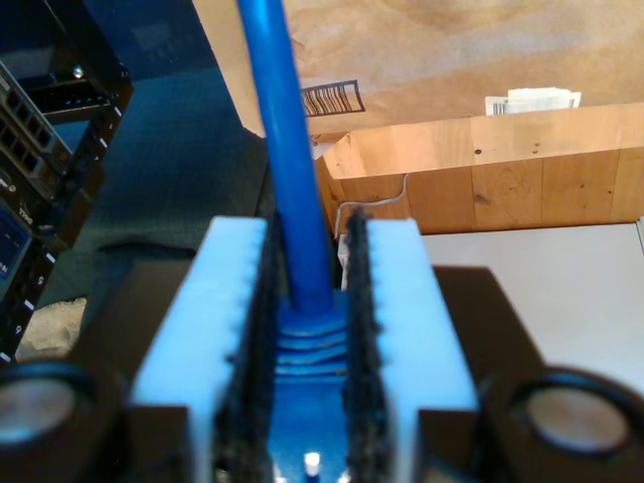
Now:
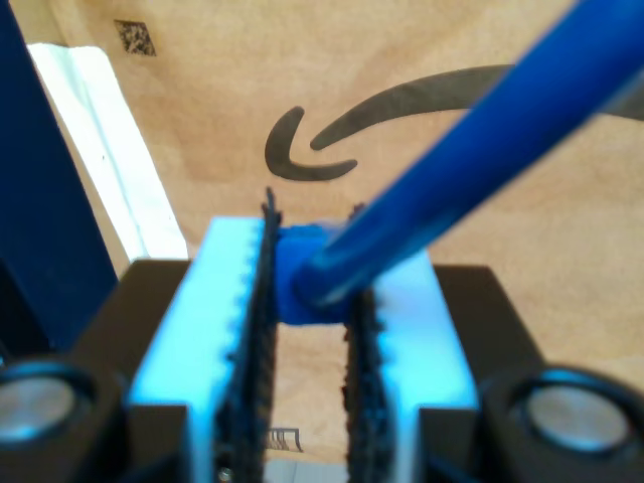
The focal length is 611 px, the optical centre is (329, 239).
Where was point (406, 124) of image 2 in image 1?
out of view
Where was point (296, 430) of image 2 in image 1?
[354, 81]
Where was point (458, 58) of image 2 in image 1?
out of view
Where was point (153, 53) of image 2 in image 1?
out of view
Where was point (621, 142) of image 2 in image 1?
out of view
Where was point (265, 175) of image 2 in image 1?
out of view
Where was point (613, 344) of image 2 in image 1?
out of view
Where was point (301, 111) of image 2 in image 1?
out of view
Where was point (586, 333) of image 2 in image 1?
out of view
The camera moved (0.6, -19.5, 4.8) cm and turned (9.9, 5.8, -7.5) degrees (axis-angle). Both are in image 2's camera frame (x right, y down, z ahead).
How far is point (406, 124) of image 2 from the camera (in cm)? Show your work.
In image 1: out of view, so can't triangulate
Depth ≈ 31.6 cm
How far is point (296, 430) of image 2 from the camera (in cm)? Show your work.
In image 1: (354, 81)
Lens distortion: small
Without the rotation = (354, 81) rotated by (-9.9, -5.8, 7.5) degrees = (305, 190)
Shift in y = 190 − 430 = -240 px
Pixels from centre = 190 − 239 = -49 px
Depth = (focal length × move down − pixels from centre × move ahead) ÷ shift = (611 × (-19.5) − (-49) × 4.8) ÷ (-240) = (-11914.5 − (-235.2)) ÷ (-240) = -11679.3 ÷ (-240) = 48.7 cm
